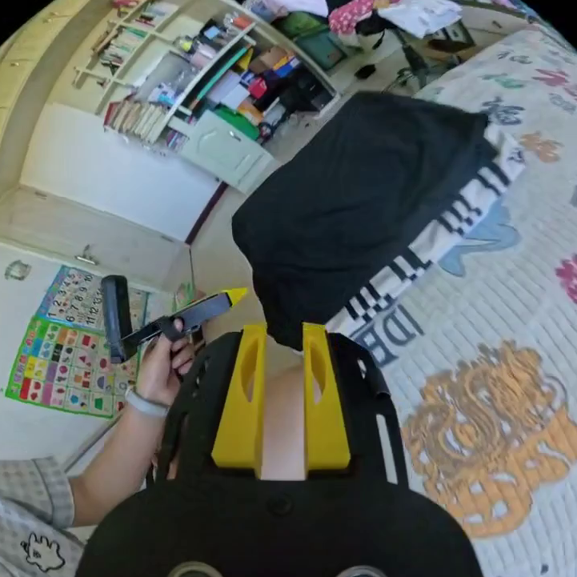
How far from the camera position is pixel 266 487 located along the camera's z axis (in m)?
0.039

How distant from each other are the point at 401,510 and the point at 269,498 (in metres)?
0.033

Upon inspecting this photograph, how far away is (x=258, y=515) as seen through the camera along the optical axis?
3.3 centimetres

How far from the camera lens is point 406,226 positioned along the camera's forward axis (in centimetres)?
26.8

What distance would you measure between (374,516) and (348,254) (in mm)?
307

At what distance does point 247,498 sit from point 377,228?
0.314 m

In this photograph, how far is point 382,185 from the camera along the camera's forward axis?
281mm

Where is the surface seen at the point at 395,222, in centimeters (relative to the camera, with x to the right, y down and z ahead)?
(14.0, -9.2, 27.6)

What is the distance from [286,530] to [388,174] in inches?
13.89

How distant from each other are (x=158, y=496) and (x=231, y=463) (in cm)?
2.3

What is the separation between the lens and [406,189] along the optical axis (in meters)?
0.266

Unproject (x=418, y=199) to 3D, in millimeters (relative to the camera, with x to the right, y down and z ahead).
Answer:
(165, -120, 256)

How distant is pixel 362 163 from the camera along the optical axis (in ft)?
0.983

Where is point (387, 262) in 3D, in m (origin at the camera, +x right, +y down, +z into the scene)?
(0.132, -0.038, 0.286)

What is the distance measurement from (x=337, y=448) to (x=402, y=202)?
0.302m

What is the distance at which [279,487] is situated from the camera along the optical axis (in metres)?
0.040

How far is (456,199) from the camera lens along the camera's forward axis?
0.233 metres

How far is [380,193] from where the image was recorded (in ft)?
0.930
